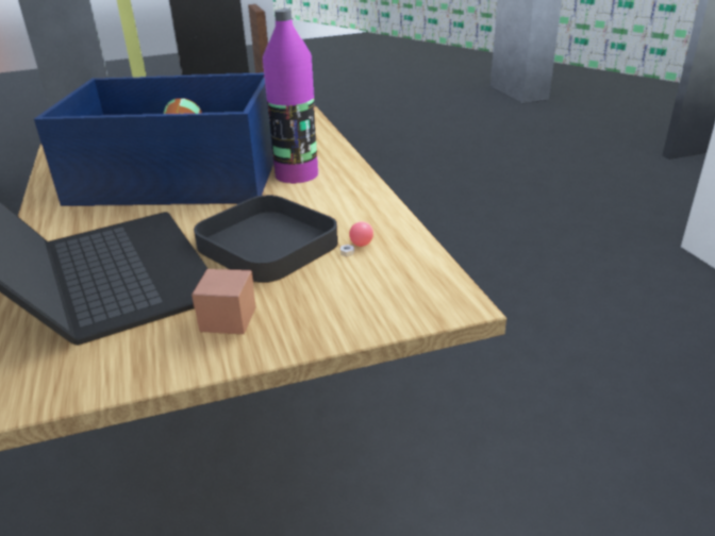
spatial distance the bottle seen at column 291, row 102 to point column 134, row 63 (cm) ... 139.4
spatial distance the tray seen at column 266, row 237 to the block seen at column 225, row 301 (cm) ... 26.0
spatial distance point column 134, row 107 to the laptop seen at column 75, row 267 (cm) ... 50.2
spatial distance point column 148, row 531 to point column 173, row 109 (cm) ... 86.9
spatial distance point column 269, row 171 to point column 332, row 430 (cm) ... 66.1
